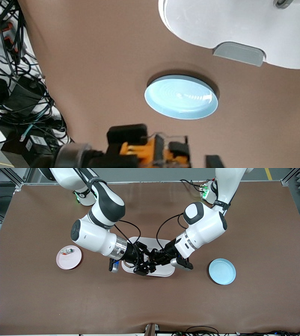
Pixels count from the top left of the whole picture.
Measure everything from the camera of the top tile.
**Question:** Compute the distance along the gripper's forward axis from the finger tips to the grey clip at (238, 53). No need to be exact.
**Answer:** The grey clip at (238, 53): 0.21 m.

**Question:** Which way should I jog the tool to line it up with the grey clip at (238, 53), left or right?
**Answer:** Right, no doubt.

